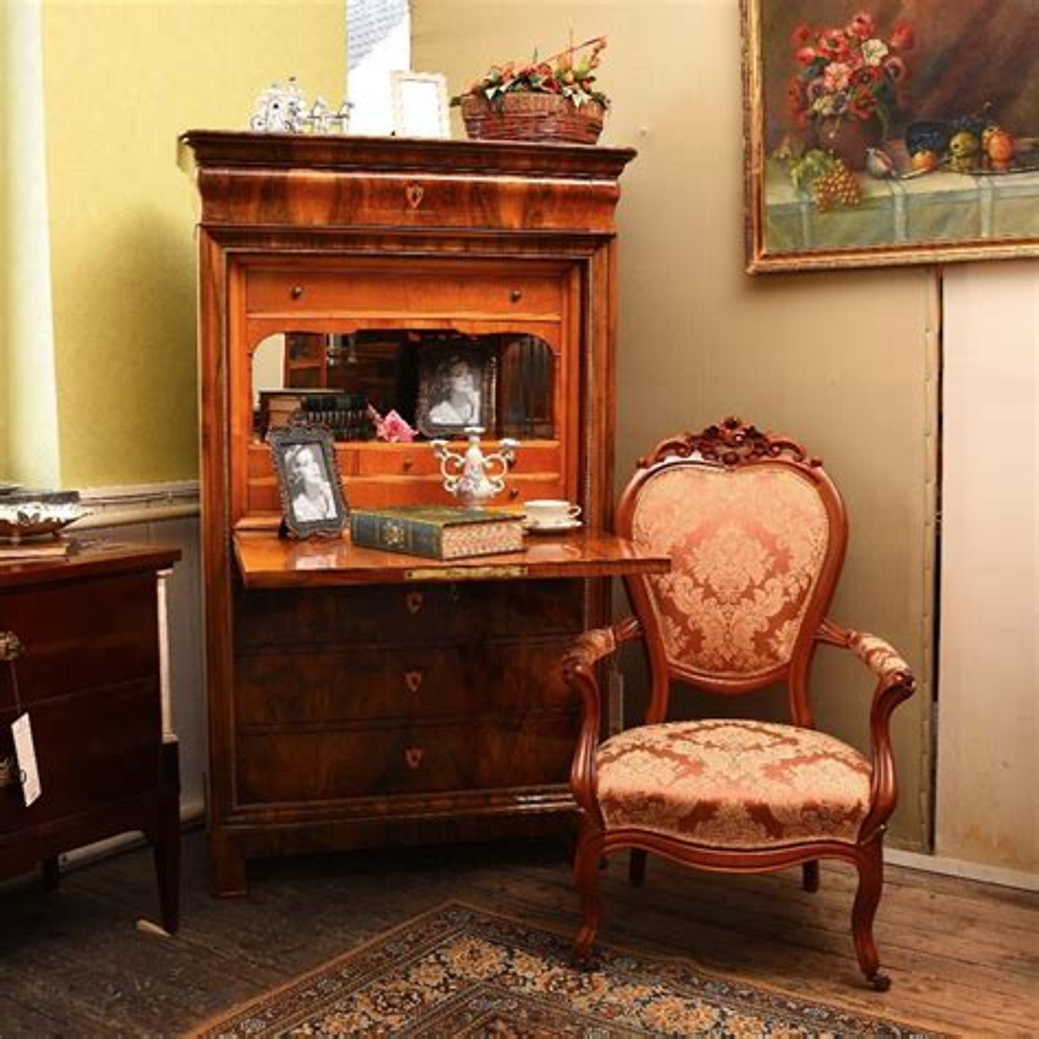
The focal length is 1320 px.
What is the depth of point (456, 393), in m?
3.40
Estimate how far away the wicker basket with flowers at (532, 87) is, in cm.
322.5
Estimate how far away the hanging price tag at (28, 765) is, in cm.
263.7
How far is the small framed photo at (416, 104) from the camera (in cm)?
332.4
